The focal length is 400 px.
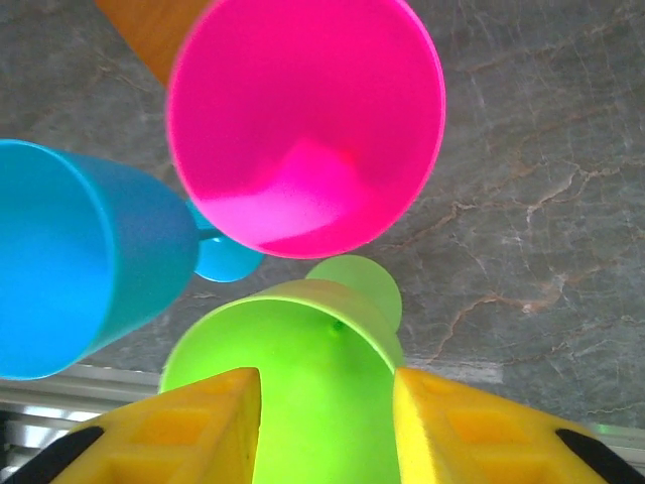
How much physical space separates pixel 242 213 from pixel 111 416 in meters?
0.083

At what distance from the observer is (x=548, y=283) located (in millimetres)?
259

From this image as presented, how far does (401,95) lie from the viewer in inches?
5.54

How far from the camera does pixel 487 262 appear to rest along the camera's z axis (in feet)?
0.869

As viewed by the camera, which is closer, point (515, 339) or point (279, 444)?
point (279, 444)

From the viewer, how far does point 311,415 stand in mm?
181

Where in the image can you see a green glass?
(302, 353)

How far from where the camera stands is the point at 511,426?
67 millimetres

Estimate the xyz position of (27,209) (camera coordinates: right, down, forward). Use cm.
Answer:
(-13.1, -1.3, 17.0)

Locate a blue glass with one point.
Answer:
(71, 262)

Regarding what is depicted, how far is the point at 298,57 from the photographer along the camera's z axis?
0.486 feet

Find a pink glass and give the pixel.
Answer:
(302, 121)

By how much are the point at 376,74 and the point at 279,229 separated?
0.221 ft

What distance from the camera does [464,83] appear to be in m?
0.259

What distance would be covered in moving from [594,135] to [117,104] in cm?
34.1

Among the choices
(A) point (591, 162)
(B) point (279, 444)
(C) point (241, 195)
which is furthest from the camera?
(A) point (591, 162)

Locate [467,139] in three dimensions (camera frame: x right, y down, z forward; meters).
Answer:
(0.094, -0.066, 0.262)

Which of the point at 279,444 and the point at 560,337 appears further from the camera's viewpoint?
the point at 560,337

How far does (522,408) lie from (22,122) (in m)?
0.403

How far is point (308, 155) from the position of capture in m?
0.211
